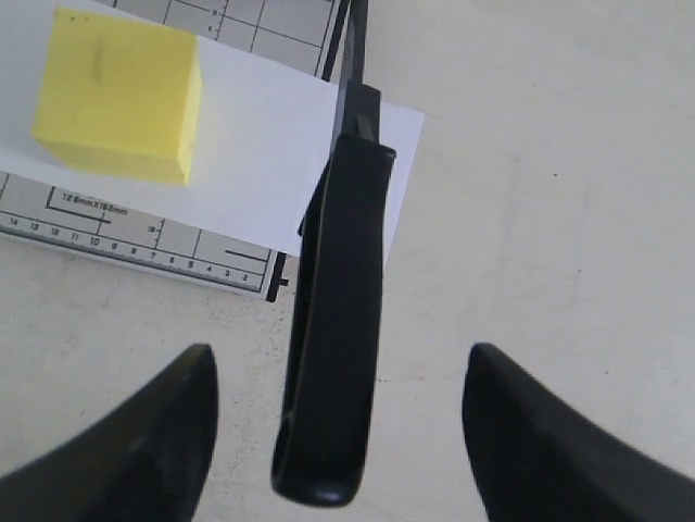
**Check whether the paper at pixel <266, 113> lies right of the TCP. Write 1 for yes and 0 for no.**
0

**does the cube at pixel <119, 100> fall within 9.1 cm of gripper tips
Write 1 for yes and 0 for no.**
0

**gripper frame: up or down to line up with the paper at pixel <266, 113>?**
up

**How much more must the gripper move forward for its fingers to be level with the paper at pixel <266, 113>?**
approximately 0.212 m

